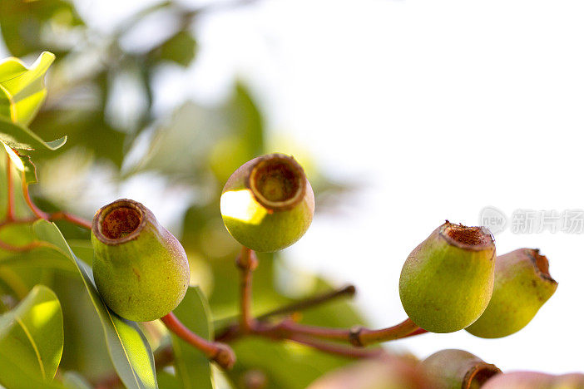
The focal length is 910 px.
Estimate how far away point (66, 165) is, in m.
0.37
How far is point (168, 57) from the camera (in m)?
0.39
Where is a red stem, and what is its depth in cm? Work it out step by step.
Position in the image: (340, 333)
Endpoints: (254, 328), (417, 332)
Apparent span = √((417 − 254)² + (332 − 328)²) = 163 px
Real span ≈ 4.4 cm
Distance = focal length × real span ÷ apparent span = 910 × 4.4 ÷ 163 = 24.6 cm
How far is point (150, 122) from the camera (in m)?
0.37
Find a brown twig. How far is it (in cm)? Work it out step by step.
Position in the image: (288, 310)
Endpoints: (215, 337), (354, 287)
Apparent span = √((354 − 215)² + (337 − 287)²) = 148 px
Real span ≈ 4.4 cm
Distance = focal length × real span ÷ apparent span = 910 × 4.4 ÷ 148 = 27.1 cm
